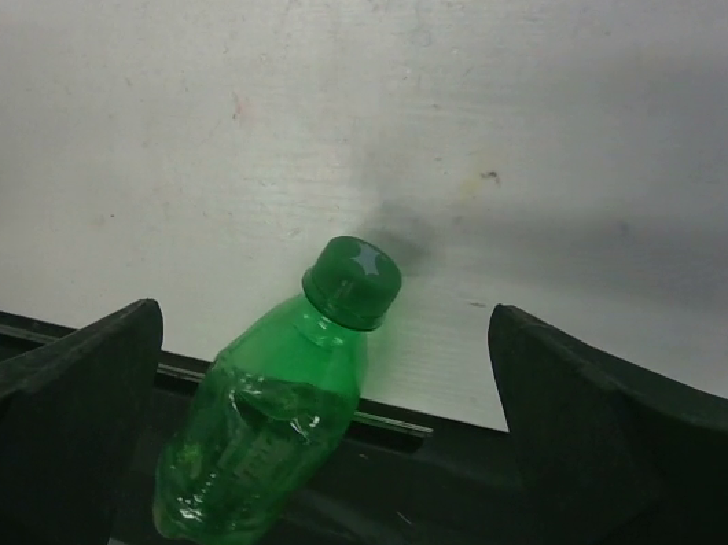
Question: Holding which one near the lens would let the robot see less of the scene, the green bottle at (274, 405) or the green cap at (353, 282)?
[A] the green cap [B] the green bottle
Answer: [B] the green bottle

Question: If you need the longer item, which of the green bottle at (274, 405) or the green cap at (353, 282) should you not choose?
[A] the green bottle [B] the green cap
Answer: [B] the green cap

